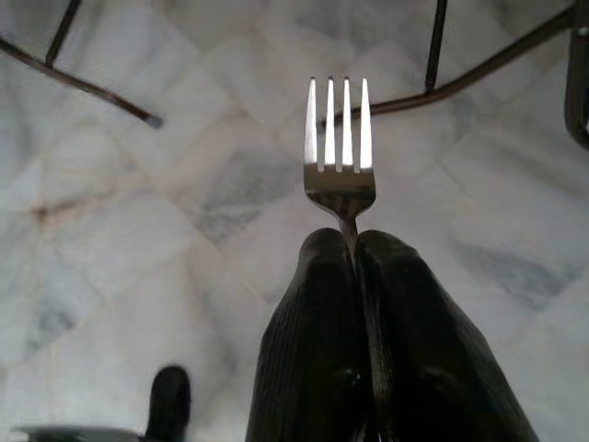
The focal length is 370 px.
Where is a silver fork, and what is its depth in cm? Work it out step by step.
Pixel: (344, 191)
Edge pixels: (304, 168), (372, 168)
Apparent span = 372 − 304 = 68 px
Actual span ≈ 2.2 cm
Depth = focal length × actual span / apparent span = 370 × 2.2 / 68 = 12.0 cm
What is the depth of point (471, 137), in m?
0.81
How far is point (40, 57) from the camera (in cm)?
93.2
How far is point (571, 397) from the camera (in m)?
0.62
